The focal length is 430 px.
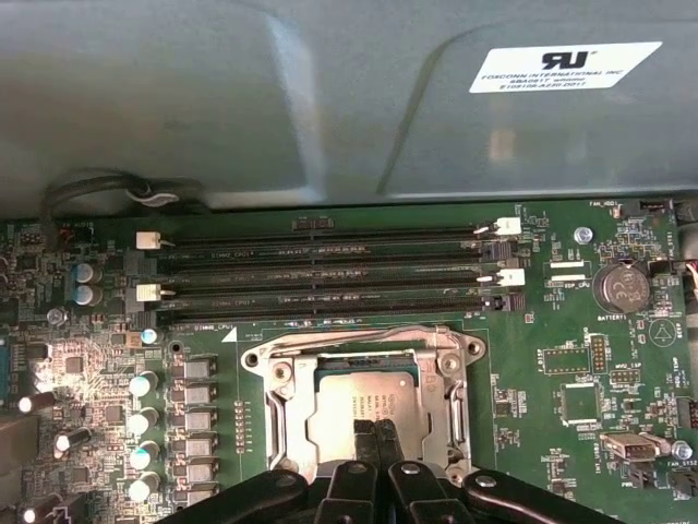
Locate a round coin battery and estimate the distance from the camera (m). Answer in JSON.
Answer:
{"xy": [620, 285], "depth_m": 0.182}

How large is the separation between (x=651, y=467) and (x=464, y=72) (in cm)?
18.2

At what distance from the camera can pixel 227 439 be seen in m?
0.179

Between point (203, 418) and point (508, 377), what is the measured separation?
128mm

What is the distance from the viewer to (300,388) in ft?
0.572

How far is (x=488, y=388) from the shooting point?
18.3cm

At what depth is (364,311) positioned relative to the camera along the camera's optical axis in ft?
0.598

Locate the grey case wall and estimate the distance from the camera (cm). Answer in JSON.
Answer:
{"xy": [326, 99], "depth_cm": 9.4}

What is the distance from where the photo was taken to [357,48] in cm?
7.4

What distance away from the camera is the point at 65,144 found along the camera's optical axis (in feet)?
0.381

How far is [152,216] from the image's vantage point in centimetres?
18.5

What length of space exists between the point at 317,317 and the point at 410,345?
4.1 centimetres

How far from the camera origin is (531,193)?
0.183 meters

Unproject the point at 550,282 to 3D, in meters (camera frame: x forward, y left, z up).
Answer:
(0.188, -0.088, -0.007)

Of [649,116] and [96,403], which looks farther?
[96,403]

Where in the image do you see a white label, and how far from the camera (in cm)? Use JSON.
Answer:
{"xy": [565, 66], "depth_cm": 8.1}

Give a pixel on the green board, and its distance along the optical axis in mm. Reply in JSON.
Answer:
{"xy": [546, 328], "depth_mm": 186}

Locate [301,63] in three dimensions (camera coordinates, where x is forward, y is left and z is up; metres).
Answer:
(0.081, 0.009, 0.038)

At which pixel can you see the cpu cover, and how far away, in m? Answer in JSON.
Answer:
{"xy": [431, 399], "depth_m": 0.175}

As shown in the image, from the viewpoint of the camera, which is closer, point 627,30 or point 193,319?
point 627,30

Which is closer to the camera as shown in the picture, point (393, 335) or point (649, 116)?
point (649, 116)

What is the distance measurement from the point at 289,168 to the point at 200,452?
4.62 inches
